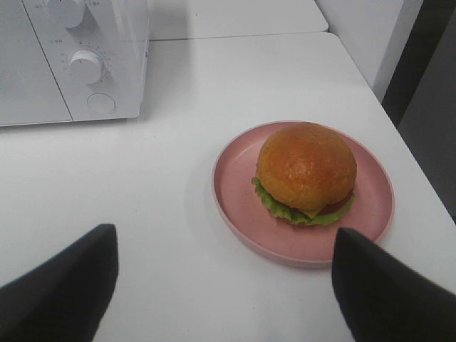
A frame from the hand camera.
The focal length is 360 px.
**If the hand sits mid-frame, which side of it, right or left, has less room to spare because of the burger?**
right

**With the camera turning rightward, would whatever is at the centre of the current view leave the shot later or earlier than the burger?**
earlier

